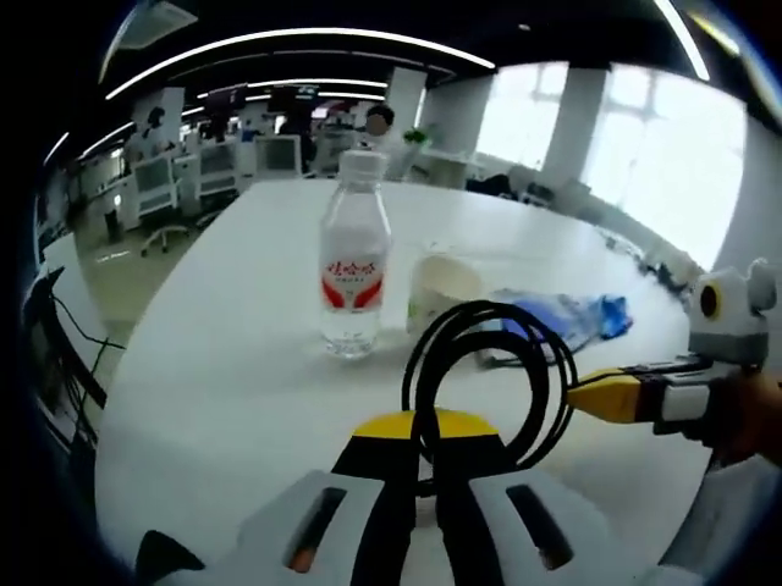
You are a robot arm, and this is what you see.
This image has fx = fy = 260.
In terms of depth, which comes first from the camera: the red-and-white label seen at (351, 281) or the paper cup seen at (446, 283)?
It's the red-and-white label.
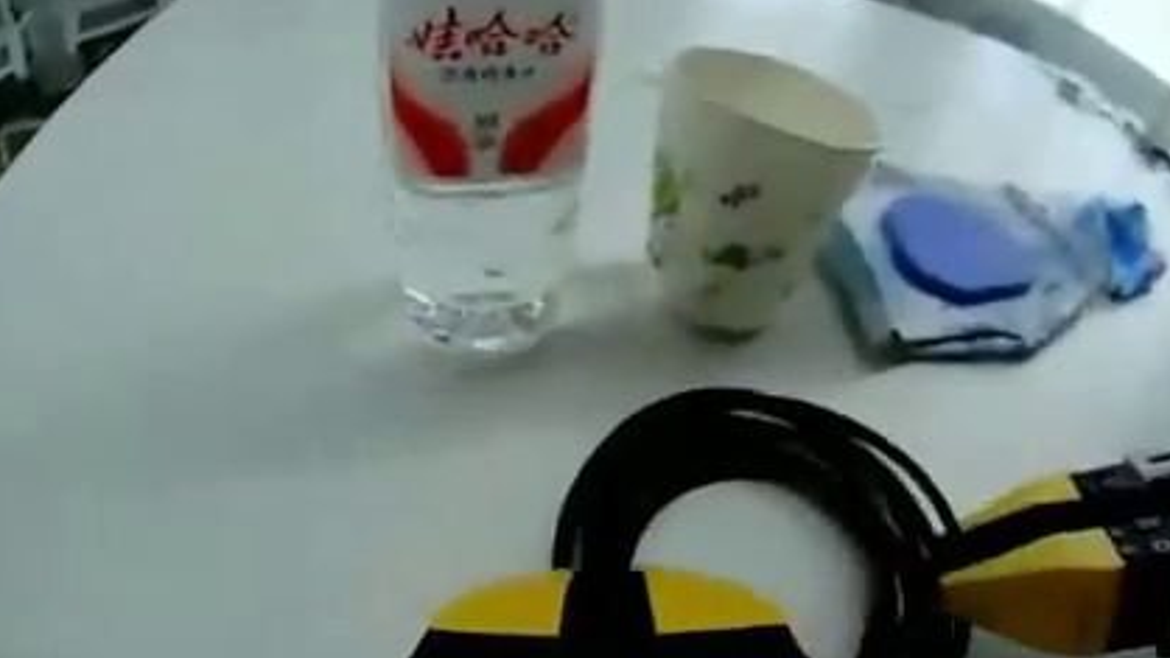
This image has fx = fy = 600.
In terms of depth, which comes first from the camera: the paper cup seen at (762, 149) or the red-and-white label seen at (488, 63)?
It's the red-and-white label.
